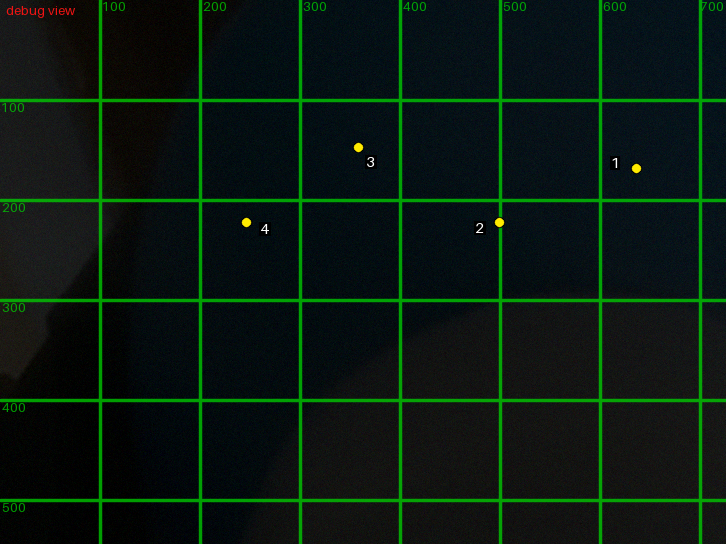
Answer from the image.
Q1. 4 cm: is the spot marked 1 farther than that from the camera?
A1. Yes

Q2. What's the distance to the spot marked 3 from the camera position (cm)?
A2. 7.9 cm

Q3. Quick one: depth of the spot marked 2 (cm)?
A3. 7.6 cm

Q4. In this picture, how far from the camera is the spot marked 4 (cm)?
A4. 8.3 cm

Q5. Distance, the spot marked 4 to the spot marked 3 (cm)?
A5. 1.3 cm

